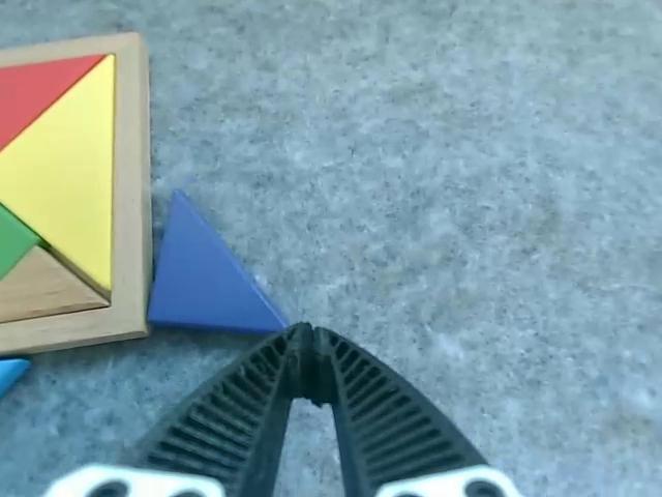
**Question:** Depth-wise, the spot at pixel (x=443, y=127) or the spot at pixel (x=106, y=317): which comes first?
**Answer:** spot at pixel (x=106, y=317)

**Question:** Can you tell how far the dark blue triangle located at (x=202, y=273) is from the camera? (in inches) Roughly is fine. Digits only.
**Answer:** 6

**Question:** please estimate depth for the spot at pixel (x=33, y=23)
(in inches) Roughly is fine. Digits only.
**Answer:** 8

